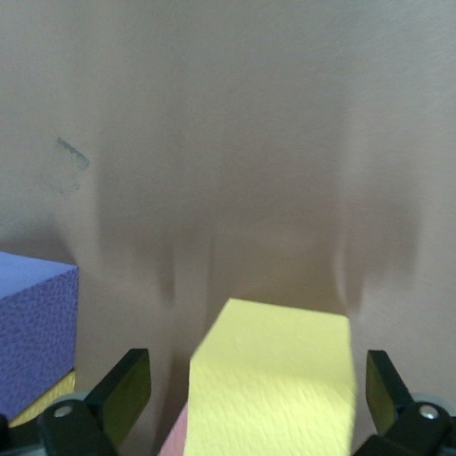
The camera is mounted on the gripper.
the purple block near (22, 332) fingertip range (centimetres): 10.6
